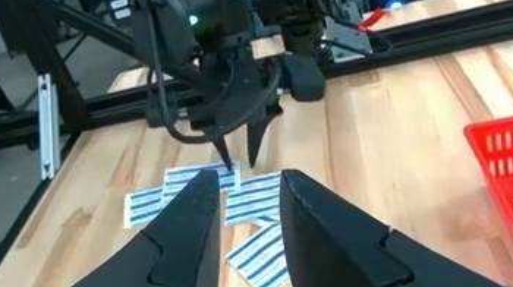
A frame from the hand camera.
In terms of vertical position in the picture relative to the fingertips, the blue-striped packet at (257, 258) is further down.
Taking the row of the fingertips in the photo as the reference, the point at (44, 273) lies below it.
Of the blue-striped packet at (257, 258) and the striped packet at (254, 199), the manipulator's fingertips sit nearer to the blue-striped packet.
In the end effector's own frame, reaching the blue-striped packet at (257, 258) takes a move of 2.9 cm right, 21.4 cm down and 25.6 cm forward.
